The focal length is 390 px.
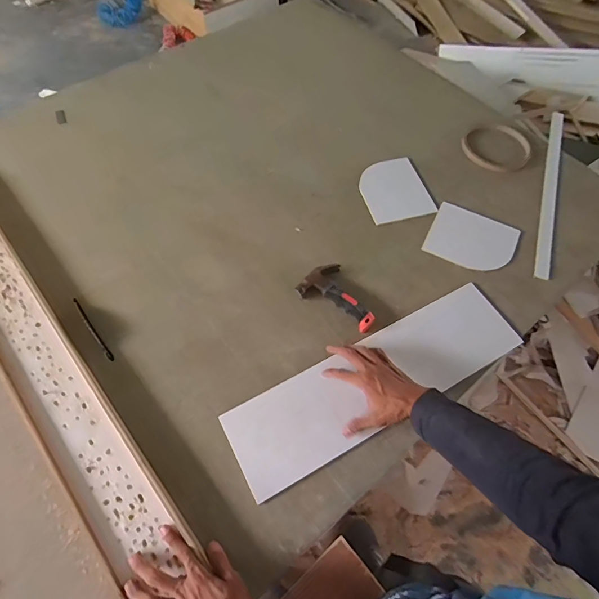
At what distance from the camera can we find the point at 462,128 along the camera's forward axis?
1003 millimetres

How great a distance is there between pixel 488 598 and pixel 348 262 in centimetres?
57.7

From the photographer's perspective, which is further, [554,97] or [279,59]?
[554,97]

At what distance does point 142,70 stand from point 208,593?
1.226m

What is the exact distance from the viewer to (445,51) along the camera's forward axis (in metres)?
2.335

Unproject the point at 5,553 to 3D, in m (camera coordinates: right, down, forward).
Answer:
(-0.416, 0.359, 0.558)

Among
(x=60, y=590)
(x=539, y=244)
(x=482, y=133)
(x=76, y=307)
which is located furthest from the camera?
(x=482, y=133)

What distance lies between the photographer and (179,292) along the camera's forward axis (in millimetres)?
776

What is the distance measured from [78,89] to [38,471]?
0.995m

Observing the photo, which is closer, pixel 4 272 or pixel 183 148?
pixel 4 272

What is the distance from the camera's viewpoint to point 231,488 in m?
0.606

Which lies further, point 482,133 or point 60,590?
point 482,133

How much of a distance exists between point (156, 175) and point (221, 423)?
587mm

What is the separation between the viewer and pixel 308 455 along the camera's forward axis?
634 mm

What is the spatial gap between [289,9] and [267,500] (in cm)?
134.4

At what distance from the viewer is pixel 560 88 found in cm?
184.3

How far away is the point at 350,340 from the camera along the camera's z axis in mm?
731

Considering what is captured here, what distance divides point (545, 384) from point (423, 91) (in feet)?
3.481

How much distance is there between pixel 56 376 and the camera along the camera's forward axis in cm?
66.5

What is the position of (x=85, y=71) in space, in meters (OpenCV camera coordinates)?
(-1.217, -1.294, 2.243)

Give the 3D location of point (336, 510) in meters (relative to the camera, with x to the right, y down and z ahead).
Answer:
(0.056, 0.320, 0.598)

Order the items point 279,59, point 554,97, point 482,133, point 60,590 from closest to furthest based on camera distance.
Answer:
point 60,590 < point 482,133 < point 279,59 < point 554,97

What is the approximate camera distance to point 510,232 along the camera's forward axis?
33.53 inches
